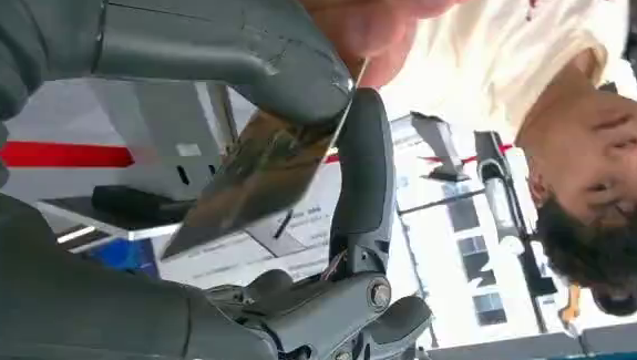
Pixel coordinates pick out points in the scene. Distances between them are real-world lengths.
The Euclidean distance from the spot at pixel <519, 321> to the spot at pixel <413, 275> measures 121.5 centimeters.
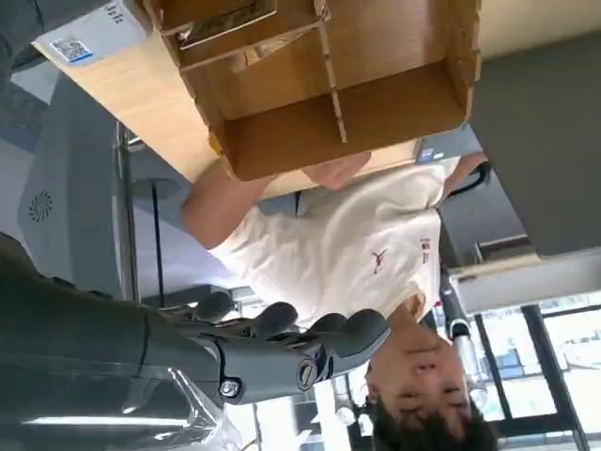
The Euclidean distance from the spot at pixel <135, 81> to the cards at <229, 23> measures 20.0 centimeters.
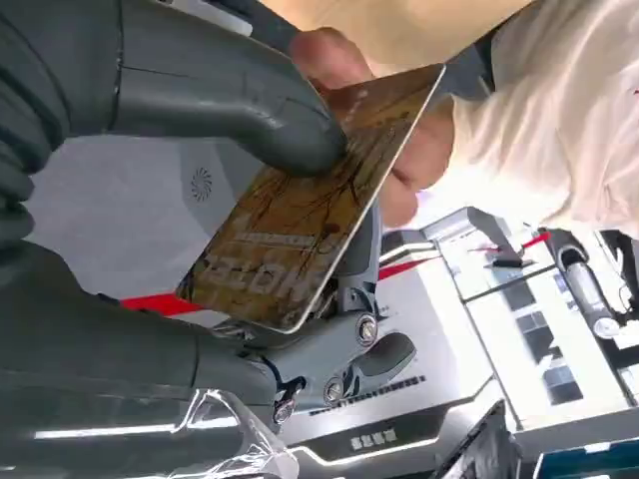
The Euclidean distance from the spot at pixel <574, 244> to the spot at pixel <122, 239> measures 234.4 centimeters.
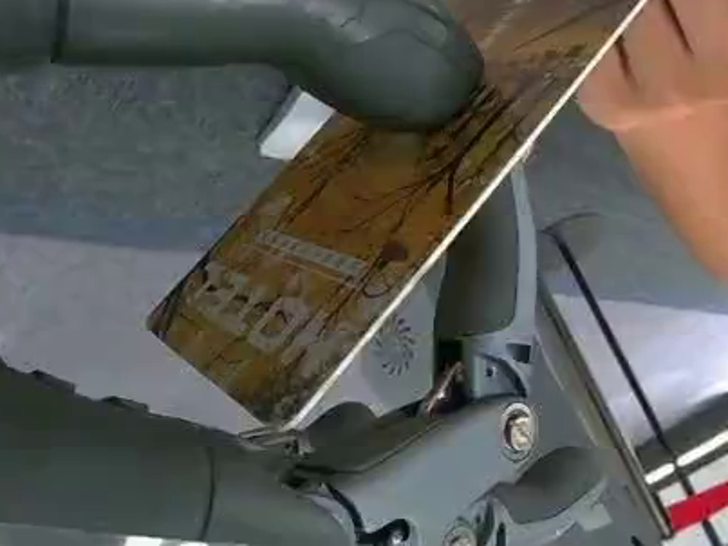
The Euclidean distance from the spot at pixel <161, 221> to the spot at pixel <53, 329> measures 41.6 centimeters.
